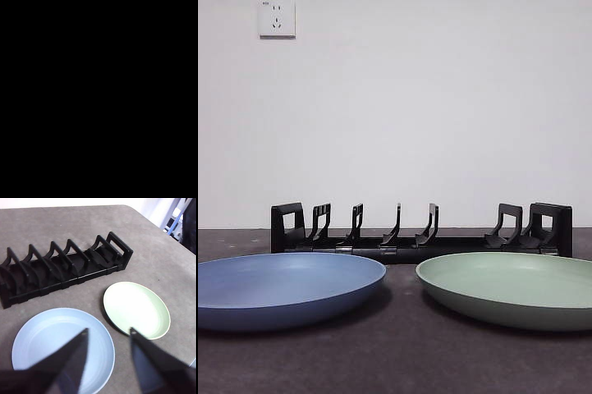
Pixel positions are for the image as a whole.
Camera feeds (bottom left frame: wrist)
- side offset from the gripper to the green plate at pixel column 137, row 308: Right 8.0 centimetres.
- the blue plate at pixel column 49, row 335 horizontal side vs hand: Left.
- TCP approach distance the blue plate at pixel column 49, row 335: 24.1 centimetres.
- axial distance tip to the green plate at pixel column 137, row 308: 39.0 centimetres.
